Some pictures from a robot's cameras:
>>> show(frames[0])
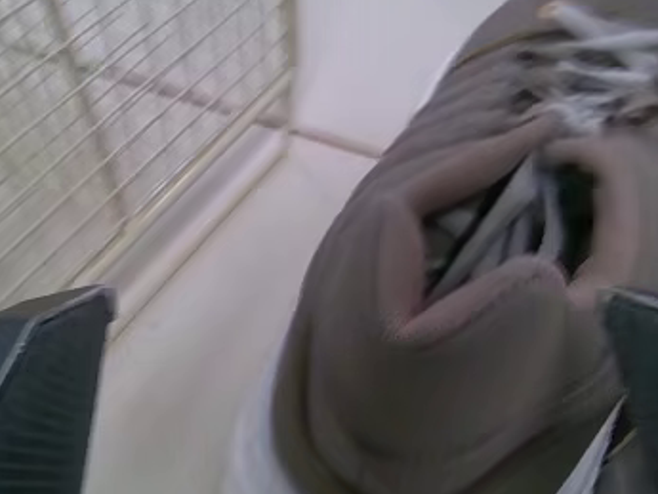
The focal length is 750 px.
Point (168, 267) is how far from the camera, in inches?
9.8 in.
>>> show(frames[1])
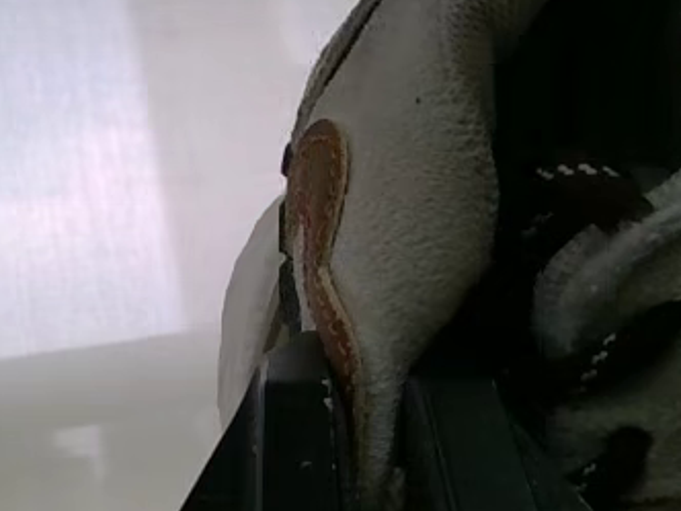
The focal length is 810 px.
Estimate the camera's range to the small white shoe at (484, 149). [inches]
3.1 in.
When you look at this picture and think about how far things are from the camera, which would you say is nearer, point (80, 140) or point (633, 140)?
Point (633, 140).
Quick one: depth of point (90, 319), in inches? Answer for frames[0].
3.7 in.
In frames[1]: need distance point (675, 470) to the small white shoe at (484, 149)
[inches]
1.5 in.
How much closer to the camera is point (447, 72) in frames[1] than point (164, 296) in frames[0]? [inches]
6.4 in.
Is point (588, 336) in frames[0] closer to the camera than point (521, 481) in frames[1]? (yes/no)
No.
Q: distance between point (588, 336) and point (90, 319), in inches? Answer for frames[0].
2.8 in.
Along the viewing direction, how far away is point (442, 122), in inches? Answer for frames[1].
3.2 in.
